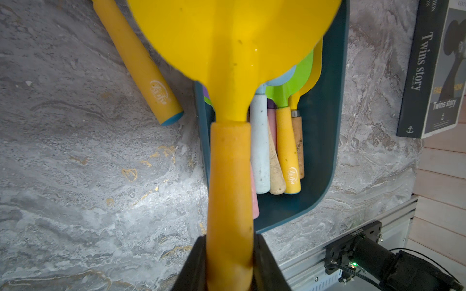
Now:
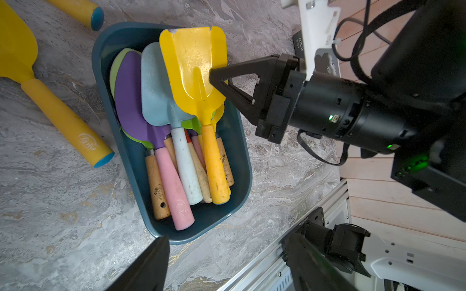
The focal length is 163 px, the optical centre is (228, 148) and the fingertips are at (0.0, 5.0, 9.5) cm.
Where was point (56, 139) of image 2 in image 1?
[124, 82]
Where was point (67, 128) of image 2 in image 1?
[139, 70]
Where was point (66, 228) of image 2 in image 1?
[125, 184]
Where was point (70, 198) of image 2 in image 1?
[132, 153]
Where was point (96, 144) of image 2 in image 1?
[167, 97]
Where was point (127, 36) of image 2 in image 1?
out of view
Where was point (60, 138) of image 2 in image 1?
[128, 82]
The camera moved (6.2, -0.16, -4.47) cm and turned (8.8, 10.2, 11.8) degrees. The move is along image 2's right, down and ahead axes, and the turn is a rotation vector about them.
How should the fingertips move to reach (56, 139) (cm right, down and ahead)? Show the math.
Same point in image 1: (124, 82)
Lens distortion: small
With the camera's turn undone = (124, 82) rotated by (-8.8, -10.2, -11.8) degrees = (73, 130)
Disparity in x = 73 − 56 = 17 px
Pixels from centre = 73 − 228 = -155 px
Depth = (focal length × move right − pixels from centre × move ahead) / disparity = (163 × 6.2 − (-155) × (-4.47)) / 17 = (1010.6 − 692.85) / 17 = 317.75 / 17 = 18.7 cm
Right of the camera = (x − centre x) × depth / focal length = (56 − 228) × 18.7 / 163 = -19.7 cm
Down from the camera = (y − centre y) × depth / focal length = (139 − 148) × 18.7 / 163 = -1.0 cm
Offset = (right, down, depth) − fingertips = (-19.7, -1.0, 18.7) − (0.0, 5.0, 9.5) = (-19.7, -6.0, 9.2) cm
Between the fingers? no
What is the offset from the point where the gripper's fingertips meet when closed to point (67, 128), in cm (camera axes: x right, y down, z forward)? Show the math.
Same point in image 1: (139, 70)
Lens distortion: small
With the camera's turn undone = (139, 70) rotated by (-8.8, -10.2, -11.8) degrees = (90, 115)
Disparity in x = 90 − 67 = 23 px
Pixels from centre = 90 − 228 = -138 px
Depth = (focal length × move right − pixels from centre × move ahead) / disparity = (163 × 6.2 − (-138) × (-4.47)) / 23 = (1010.6 − 616.86) / 23 = 393.74 / 23 = 17.1 cm
Right of the camera = (x − centre x) × depth / focal length = (67 − 228) × 17.1 / 163 = -16.9 cm
Down from the camera = (y − centre y) × depth / focal length = (128 − 148) × 17.1 / 163 = -2.1 cm
Offset = (right, down, depth) − fingertips = (-16.9, -2.1, 17.1) − (0.0, 5.0, 9.5) = (-16.9, -7.1, 7.6) cm
Between the fingers? no
